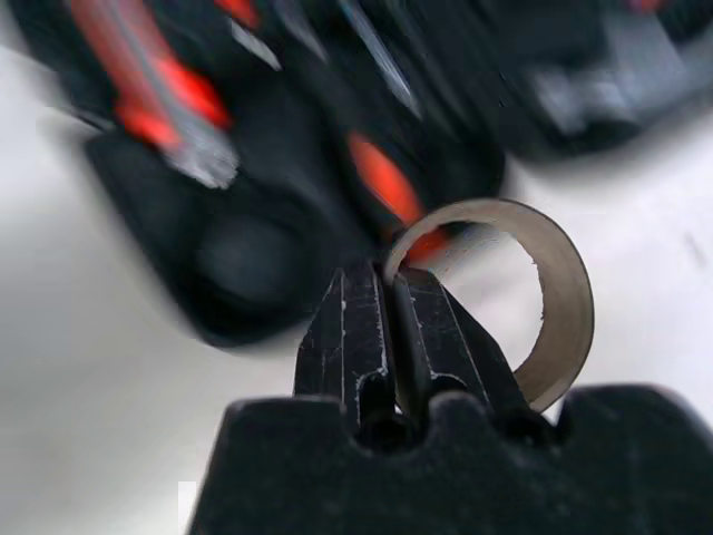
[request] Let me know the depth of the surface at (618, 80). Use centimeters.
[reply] 16.6cm
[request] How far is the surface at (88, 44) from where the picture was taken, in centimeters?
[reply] 15.3cm
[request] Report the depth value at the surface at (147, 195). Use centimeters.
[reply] 15.8cm
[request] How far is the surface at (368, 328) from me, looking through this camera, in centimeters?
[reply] 7.1cm
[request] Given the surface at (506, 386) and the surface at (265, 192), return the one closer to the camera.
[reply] The surface at (506, 386)
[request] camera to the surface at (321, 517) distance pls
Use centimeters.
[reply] 4.5cm
